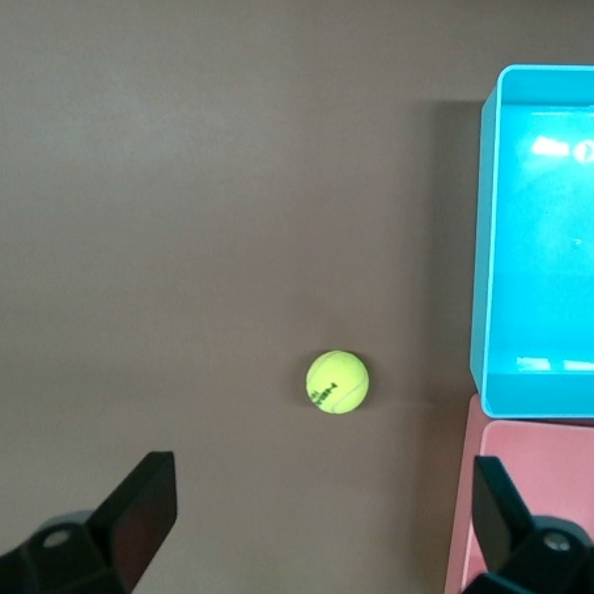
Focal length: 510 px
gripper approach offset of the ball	33.3 centimetres
